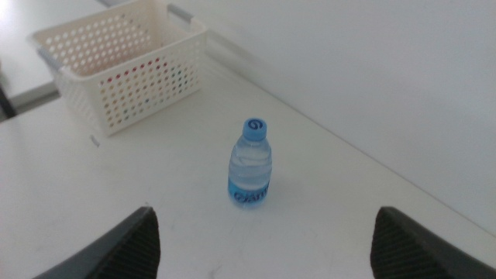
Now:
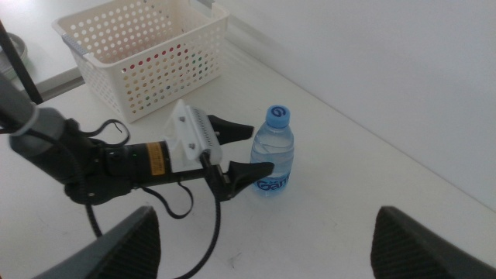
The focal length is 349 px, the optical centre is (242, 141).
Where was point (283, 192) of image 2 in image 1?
[262, 205]
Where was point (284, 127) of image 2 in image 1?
[261, 140]
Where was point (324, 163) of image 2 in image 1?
[303, 174]
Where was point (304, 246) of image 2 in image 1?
[286, 257]
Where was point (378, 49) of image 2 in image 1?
[353, 63]
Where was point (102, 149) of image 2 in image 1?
moved
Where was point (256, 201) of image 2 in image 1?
[237, 213]
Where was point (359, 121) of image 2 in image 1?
[337, 132]
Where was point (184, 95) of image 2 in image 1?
[163, 108]
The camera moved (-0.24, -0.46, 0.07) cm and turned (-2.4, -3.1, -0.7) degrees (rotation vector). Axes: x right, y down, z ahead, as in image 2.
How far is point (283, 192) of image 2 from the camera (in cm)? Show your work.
Same point in image 1: (262, 205)
Lens distortion: small
Without the rotation = (262, 205) rotated by (2.4, 3.1, 0.7) degrees = (280, 191)
Disparity in x = 280 - 283 = -3 px, too small to triangulate
Depth ≈ 56.8 cm
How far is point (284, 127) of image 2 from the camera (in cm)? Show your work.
Same point in image 1: (261, 140)
Lens distortion: small
Without the rotation = (261, 140) rotated by (2.4, 3.1, 0.7) degrees = (280, 126)
Disparity in x = 280 - 284 = -4 px, too small to triangulate
Depth ≈ 46.0 cm
